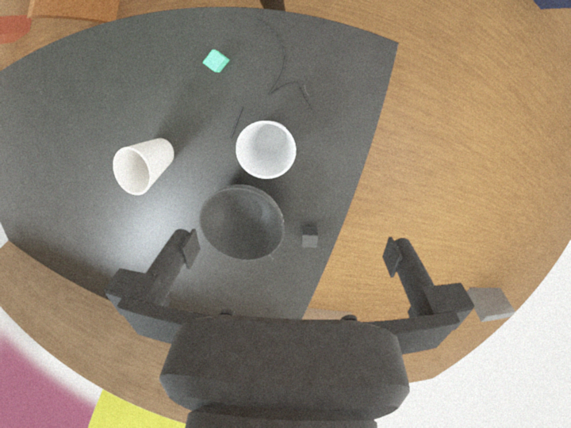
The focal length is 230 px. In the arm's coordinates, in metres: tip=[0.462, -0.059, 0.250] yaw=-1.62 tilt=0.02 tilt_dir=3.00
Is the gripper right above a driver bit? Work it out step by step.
Driver bit: pixel (236, 122)
Where the gripper would land: (296, 130)
Offset right in the image: about -0.107 m
Offset up in the image: about 0.015 m
Image right, in the arm's axes = (cos(yaw), sin(yaw)) = (cos(-1.62), sin(-1.62)) = (-0.049, -0.999)
Image up, in the arm's axes = (-sin(yaw), cos(yaw)) = (0.999, -0.049)
Move = offset right * image right + offset up * image up = -0.107 * (-0.049, -0.999) + 0.015 * (0.999, -0.049) = (0.020, 0.106) m
New position = tip + move = (0.462, -0.059) + (0.020, 0.106) = (0.482, 0.047) m
Length of the move = sqrt(0.020^2 + 0.106^2) = 0.108 m
Lined up (within 0.02 m)? 0.108 >= 0.02, so no
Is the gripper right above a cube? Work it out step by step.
Cube: pixel (309, 237)
Where the gripper would land: (296, 130)
Offset right in the image: about 0.035 m
Offset up in the image: about -0.210 m
Image right, in the arm's axes = (cos(yaw), sin(yaw)) = (cos(-1.62), sin(-1.62)) = (-0.049, -0.999)
Image up, in the arm's axes = (-sin(yaw), cos(yaw)) = (0.999, -0.049)
Move = offset right * image right + offset up * image up = 0.035 * (-0.049, -0.999) + (-0.210) * (0.999, -0.049) = (-0.212, -0.025) m
New position = tip + move = (0.462, -0.059) + (-0.212, -0.025) = (0.250, -0.084) m
Length of the move = sqrt((-0.212)^2 + (-0.025)^2) = 0.213 m
Lined up (within 0.02 m)? 0.213 >= 0.02, so no
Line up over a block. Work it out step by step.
Block: pixel (216, 61)
Where the gripper would land: (296, 130)
Offset right in the image: about -0.132 m
Offset up in the image: about 0.127 m
Image right, in the arm's axes = (cos(yaw), sin(yaw)) = (cos(-1.62), sin(-1.62)) = (-0.049, -0.999)
Image up, in the arm's axes = (-sin(yaw), cos(yaw)) = (0.999, -0.049)
Move = offset right * image right + offset up * image up = -0.132 * (-0.049, -0.999) + 0.127 * (0.999, -0.049) = (0.133, 0.126) m
New position = tip + move = (0.462, -0.059) + (0.133, 0.126) = (0.595, 0.067) m
Length of the move = sqrt(0.133^2 + 0.126^2) = 0.183 m
Lined up already (within 0.02 m)? 0.183 >= 0.02, so no
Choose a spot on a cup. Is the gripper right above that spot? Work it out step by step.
Cup: pixel (266, 149)
Where the gripper would land: (296, 130)
Offset right in the image: about -0.054 m
Offset up in the image: about -0.037 m
Image right, in the arm's axes = (cos(yaw), sin(yaw)) = (cos(-1.62), sin(-1.62)) = (-0.049, -0.999)
Image up, in the arm's axes = (-sin(yaw), cos(yaw)) = (0.999, -0.049)
Move = offset right * image right + offset up * image up = -0.054 * (-0.049, -0.999) + (-0.037) * (0.999, -0.049) = (-0.034, 0.056) m
New position = tip + move = (0.462, -0.059) + (-0.034, 0.056) = (0.428, -0.003) m
Length of the move = sqrt((-0.034)^2 + 0.056^2) = 0.066 m
Lined up (within 0.02 m)? 0.066 >= 0.02, so no
